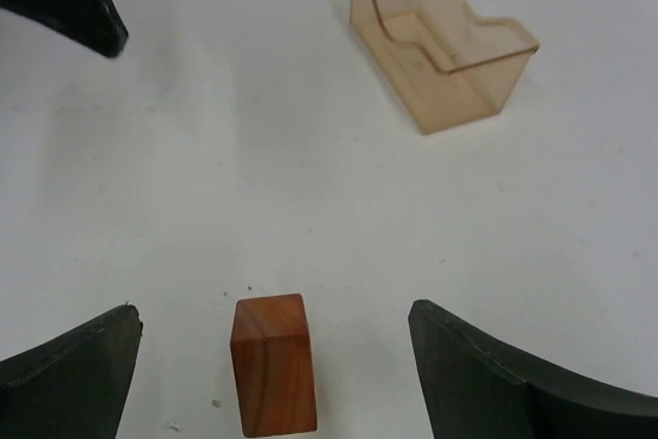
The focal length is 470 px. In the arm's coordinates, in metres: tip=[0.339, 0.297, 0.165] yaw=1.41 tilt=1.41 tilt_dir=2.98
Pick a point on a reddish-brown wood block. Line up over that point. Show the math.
Reddish-brown wood block: pixel (271, 351)
Going straight down, the gripper lands at: (276, 348)
Error right in the image ≈ -0.002 m
Error up in the image ≈ 0.000 m
Image right, in the arm's axes = (cos(yaw), sin(yaw)) = (cos(1.41), sin(1.41)) = (0.160, 0.987)
Image up, in the arm's axes = (-sin(yaw), cos(yaw)) = (-0.987, 0.160)
Move = error right × image right + error up × image up = -0.002 × (0.160, 0.987) + 0.000 × (-0.987, 0.160) = (0.000, -0.002) m
Target = tip + move = (0.339, 0.297) + (0.000, -0.002) = (0.339, 0.295) m
Distance to move = √(0.000² + (-0.002)²) = 0.002 m
Lined up before the move (within 0.02 m)? 0.002 < 0.02, so yes
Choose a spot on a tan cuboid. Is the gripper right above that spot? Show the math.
Tan cuboid: pixel (427, 11)
Going straight down, the gripper lands at: (276, 348)
Error right in the image ≈ 0.134 m
Error up in the image ≈ 0.355 m
Image right, in the arm's axes = (cos(yaw), sin(yaw)) = (cos(1.41), sin(1.41)) = (0.160, 0.987)
Image up, in the arm's axes = (-sin(yaw), cos(yaw)) = (-0.987, 0.160)
Move = error right × image right + error up × image up = 0.134 × (0.160, 0.987) + 0.355 × (-0.987, 0.160) = (-0.329, 0.189) m
Target = tip + move = (0.339, 0.297) + (-0.329, 0.189) = (0.010, 0.486) m
Distance to move = √((-0.329)² + 0.189²) = 0.379 m
Lined up (within 0.02 m)? 0.379 ≥ 0.02, so no
